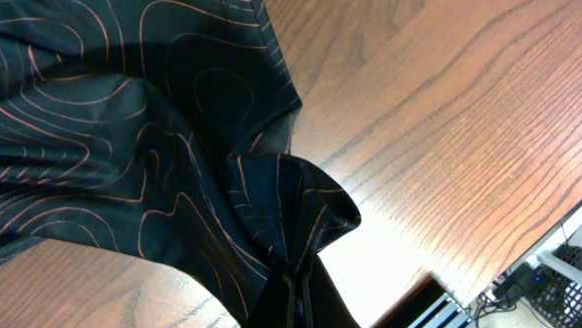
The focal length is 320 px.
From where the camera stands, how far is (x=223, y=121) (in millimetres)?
239

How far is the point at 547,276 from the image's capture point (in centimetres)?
133.0

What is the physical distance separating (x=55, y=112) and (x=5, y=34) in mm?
53

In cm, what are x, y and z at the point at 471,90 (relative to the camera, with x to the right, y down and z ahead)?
(15.4, -6.3, 27.1)

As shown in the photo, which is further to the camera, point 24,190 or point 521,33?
point 521,33

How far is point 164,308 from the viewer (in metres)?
0.272

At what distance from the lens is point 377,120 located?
262mm

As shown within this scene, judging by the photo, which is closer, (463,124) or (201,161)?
(201,161)

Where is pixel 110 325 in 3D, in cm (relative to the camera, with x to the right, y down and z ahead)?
(-14.8, 13.3, 26.7)

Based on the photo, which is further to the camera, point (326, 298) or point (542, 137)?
point (542, 137)

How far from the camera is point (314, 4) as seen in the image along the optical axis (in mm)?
230

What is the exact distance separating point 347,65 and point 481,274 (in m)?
0.257

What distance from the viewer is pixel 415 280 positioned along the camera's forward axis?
313 millimetres

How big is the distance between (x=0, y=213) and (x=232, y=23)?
0.208 metres

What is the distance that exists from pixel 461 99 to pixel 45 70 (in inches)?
12.26

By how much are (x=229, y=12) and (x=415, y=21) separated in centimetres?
14.1

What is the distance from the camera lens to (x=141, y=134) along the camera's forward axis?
23.2 centimetres

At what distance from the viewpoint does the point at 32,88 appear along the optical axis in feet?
0.687

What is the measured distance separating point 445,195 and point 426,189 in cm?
2.2

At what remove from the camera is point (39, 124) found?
216 mm

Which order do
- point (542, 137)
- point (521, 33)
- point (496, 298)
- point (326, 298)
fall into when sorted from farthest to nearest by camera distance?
point (496, 298) > point (542, 137) > point (521, 33) > point (326, 298)

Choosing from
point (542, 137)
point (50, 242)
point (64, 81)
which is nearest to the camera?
point (64, 81)

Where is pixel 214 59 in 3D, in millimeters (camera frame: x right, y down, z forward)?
(-54, -74, 229)
